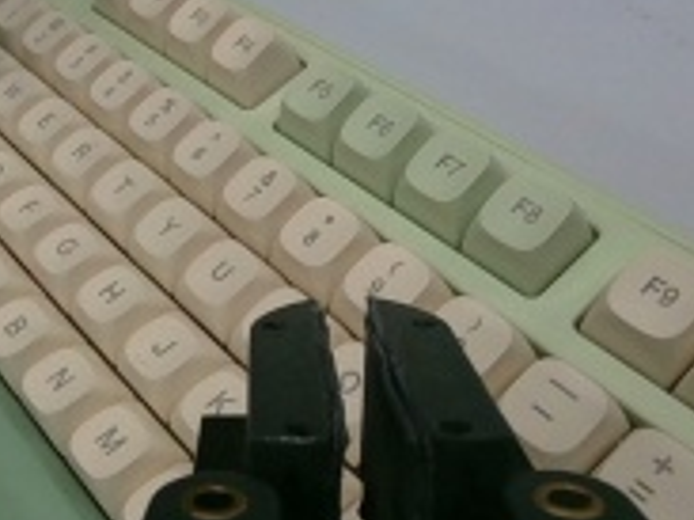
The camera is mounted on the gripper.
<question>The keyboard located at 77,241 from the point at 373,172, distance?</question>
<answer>6.6 centimeters</answer>
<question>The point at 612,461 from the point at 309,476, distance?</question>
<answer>7.1 centimeters</answer>
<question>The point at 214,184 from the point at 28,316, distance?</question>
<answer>4.9 centimeters</answer>
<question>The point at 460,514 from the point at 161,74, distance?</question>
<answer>17.2 centimeters</answer>
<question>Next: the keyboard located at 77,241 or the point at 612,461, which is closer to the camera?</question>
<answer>The point at 612,461</answer>
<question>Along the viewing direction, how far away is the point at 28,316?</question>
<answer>16.7 centimeters</answer>
